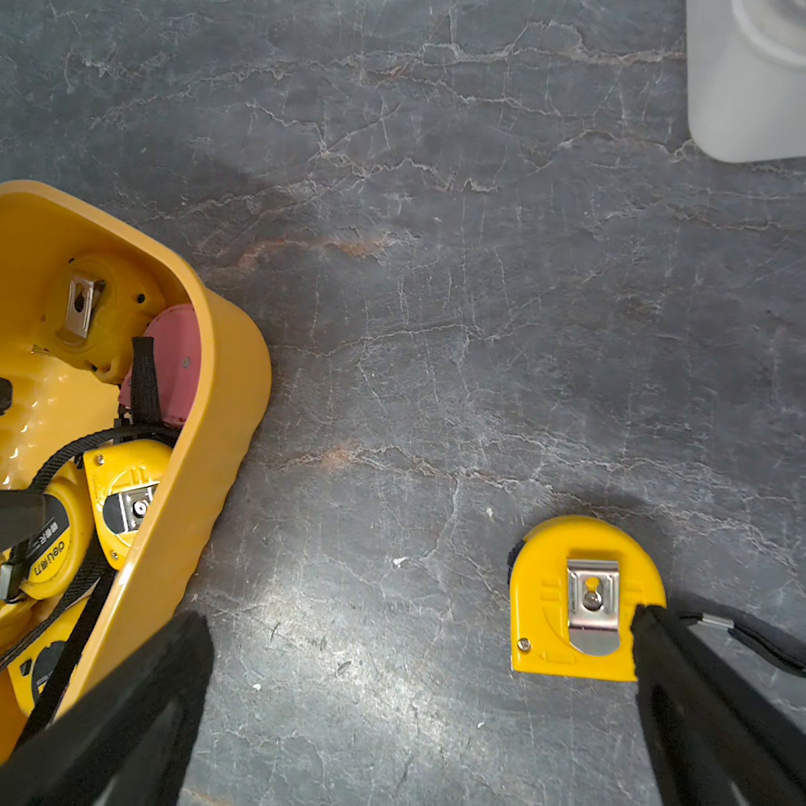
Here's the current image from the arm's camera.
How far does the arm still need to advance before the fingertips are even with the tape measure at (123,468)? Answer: 11.5 cm
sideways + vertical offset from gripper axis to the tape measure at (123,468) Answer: left: 14.3 cm / down: 4.1 cm
